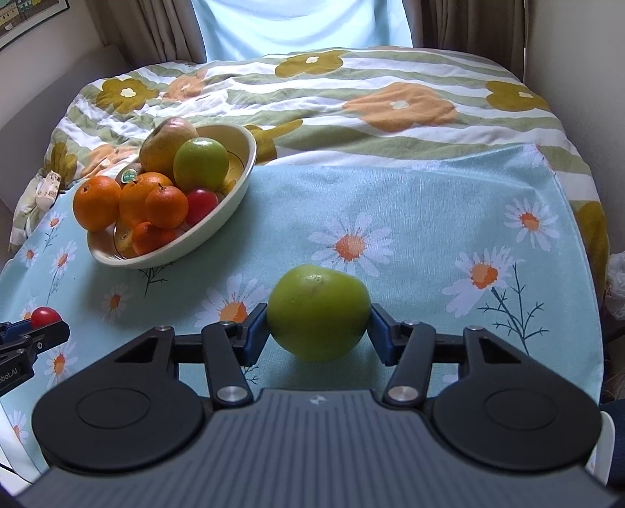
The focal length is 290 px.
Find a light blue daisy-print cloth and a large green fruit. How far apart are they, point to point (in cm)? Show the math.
Light blue daisy-print cloth: pixel (454, 244), depth ≈ 19.3 cm
Large green fruit: pixel (317, 309), depth ≈ 11.6 cm
Offset in the image plane ≈ 10.2 cm
Depth offset = 19.3 - 11.6 = 7.7 cm
Distance = √(offset in the image plane² + depth offset²) = √(10.2² + 7.7²) = 12.8 cm
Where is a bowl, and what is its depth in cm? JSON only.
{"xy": [237, 140], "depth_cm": 28.2}
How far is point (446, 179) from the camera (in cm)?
23.4
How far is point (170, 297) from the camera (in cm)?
20.7
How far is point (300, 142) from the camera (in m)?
0.593
